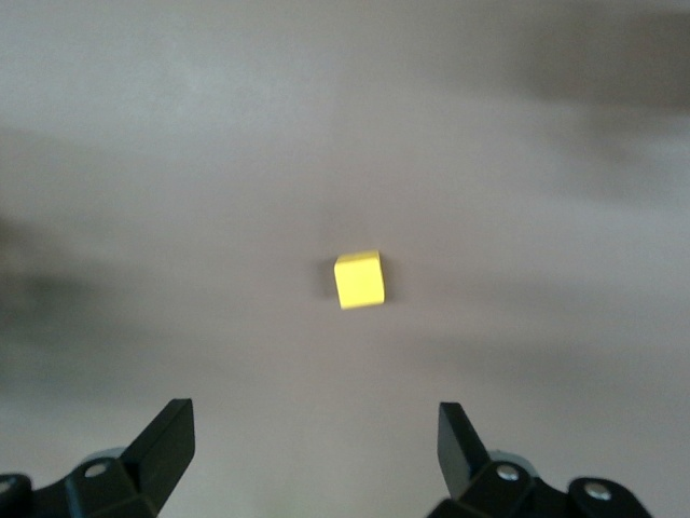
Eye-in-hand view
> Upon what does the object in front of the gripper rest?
A plain grey surface
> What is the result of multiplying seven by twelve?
Eighty-four
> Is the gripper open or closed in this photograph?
The gripper is open, with its two fingers spread well apart.
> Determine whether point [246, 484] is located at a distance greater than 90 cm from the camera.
Nope.
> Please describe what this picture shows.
The picture shows a small yellow cube on a plain grey surface, with the two black fingers of a gripper visible at the bottom edge.
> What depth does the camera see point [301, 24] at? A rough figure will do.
45 cm.
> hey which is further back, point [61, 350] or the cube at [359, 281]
Point [61, 350].
